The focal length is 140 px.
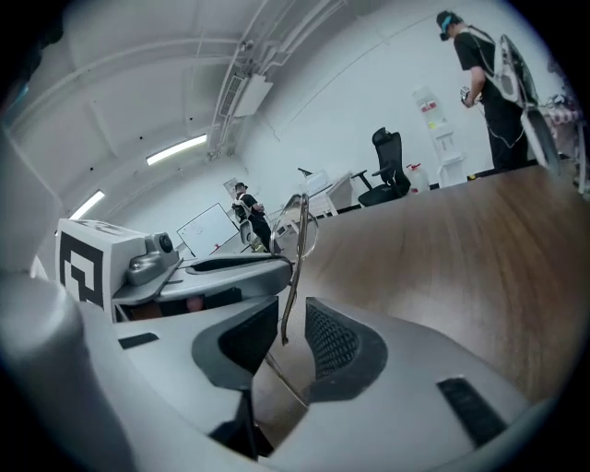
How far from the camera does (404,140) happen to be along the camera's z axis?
4.485 feet

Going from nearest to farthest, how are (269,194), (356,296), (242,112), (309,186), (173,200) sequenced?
(356,296)
(309,186)
(242,112)
(173,200)
(269,194)

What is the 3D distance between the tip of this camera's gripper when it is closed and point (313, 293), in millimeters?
303

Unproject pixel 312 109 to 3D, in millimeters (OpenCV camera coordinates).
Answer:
(344, -2025, 1883)

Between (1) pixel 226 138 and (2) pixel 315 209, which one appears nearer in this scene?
(2) pixel 315 209

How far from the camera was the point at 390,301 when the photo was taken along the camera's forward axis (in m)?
0.22

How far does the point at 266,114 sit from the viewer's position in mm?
2426

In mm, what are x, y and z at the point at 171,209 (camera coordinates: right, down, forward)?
(-2933, -505, 2786)

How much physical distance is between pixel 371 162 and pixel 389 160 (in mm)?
607

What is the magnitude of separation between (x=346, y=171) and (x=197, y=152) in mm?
3524

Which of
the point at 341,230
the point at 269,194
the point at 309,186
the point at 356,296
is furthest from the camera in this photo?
the point at 269,194

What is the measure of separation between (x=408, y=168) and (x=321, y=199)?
1.23m

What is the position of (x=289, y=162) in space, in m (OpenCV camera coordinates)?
(-0.033, -1.477, 2.865)

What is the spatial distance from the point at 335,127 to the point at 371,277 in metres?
2.40

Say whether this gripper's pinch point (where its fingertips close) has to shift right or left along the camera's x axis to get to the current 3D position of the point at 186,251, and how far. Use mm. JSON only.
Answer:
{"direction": "left", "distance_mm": 2561}

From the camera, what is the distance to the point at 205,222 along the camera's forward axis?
2886mm

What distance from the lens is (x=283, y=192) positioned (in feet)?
11.70

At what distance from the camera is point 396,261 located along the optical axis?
0.29 metres

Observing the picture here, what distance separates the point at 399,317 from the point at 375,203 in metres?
1.40

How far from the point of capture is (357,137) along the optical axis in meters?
1.77

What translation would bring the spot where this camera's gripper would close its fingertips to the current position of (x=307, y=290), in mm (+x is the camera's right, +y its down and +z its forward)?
(55, 130, 292)

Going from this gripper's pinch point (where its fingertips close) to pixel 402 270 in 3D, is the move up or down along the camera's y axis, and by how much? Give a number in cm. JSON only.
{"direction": "down", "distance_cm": 3.7}

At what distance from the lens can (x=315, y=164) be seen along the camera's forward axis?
8.265 feet

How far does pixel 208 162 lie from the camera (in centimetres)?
339.4

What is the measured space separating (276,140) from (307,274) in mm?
3108

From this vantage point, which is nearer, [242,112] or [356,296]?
[356,296]

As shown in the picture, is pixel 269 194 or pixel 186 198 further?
pixel 269 194
